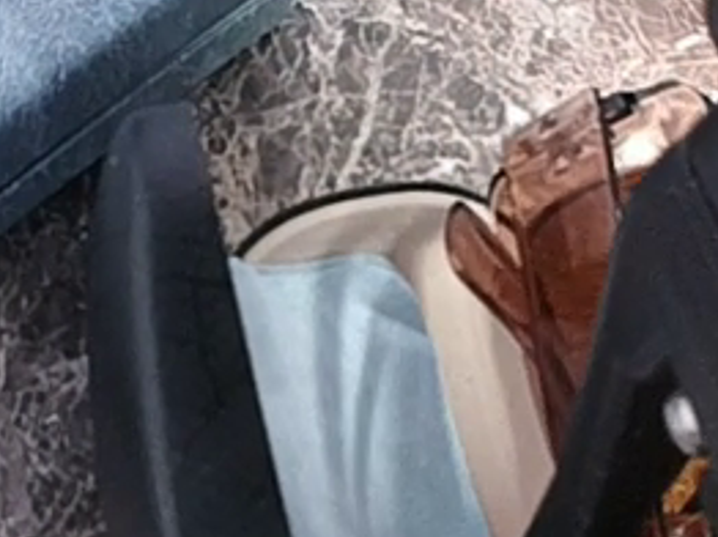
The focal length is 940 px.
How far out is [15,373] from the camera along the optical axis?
15.7 centimetres

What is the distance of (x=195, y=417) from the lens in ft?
0.27

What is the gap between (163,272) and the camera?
8.7 centimetres

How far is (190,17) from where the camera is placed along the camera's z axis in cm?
15.7

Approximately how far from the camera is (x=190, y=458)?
8.2 centimetres

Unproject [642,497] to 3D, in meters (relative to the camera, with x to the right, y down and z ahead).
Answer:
(0.032, 0.025, 0.100)

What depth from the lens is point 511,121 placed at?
0.20 metres

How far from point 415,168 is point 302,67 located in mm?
31

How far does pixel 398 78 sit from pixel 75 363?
3.43 inches

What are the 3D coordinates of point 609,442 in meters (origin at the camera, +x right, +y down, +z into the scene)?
(0.025, 0.017, 0.092)

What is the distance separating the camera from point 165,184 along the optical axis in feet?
0.30

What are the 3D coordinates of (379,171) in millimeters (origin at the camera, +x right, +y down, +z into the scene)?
(4, -19, 185)

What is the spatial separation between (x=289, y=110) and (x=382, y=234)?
45 millimetres

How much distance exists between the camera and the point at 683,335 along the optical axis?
76mm

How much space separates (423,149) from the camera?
188mm
